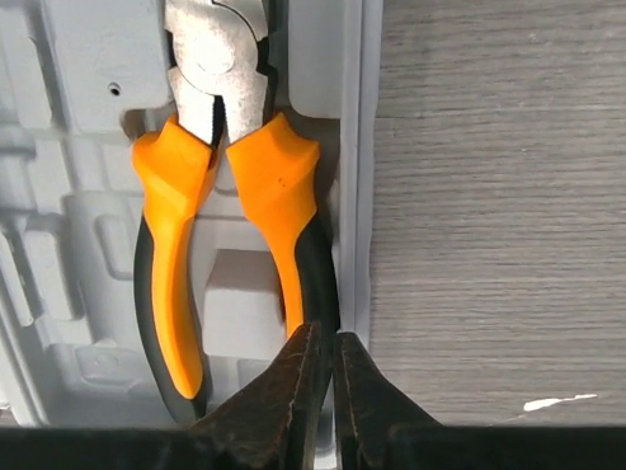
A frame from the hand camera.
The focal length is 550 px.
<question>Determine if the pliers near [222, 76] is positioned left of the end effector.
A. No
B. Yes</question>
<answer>B. Yes</answer>
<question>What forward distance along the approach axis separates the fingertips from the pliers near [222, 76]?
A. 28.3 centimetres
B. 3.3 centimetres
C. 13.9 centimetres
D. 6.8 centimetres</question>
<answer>B. 3.3 centimetres</answer>
